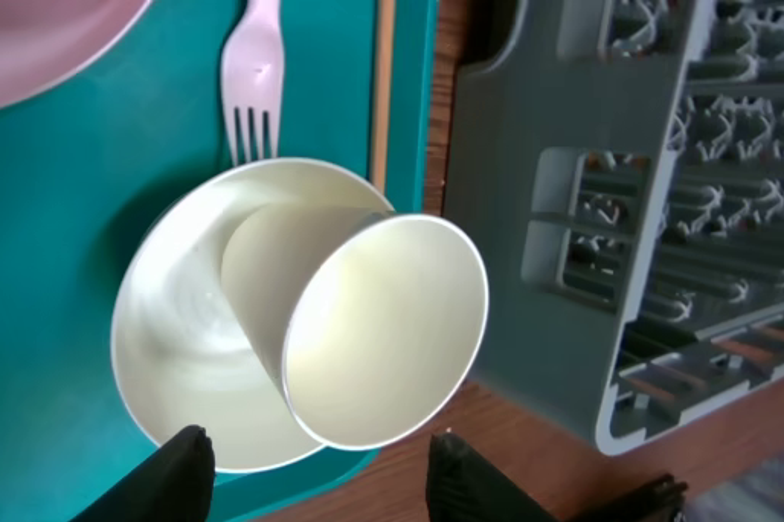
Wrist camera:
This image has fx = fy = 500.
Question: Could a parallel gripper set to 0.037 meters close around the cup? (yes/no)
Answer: No

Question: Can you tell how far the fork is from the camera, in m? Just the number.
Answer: 0.187

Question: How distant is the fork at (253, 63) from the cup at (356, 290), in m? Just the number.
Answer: 0.097

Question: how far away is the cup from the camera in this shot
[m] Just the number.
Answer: 0.205

